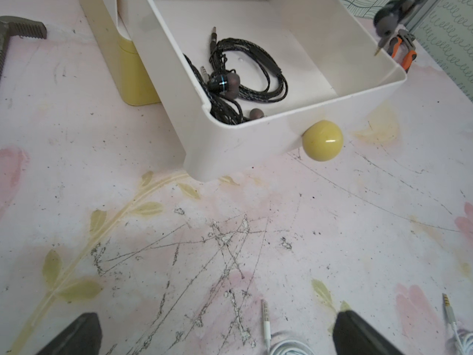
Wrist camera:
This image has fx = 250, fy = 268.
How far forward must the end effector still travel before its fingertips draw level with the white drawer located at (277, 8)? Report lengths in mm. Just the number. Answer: 287
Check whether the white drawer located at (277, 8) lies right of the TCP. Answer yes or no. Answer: yes
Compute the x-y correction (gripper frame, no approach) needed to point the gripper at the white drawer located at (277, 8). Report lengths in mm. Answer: right: 71 and up: 130
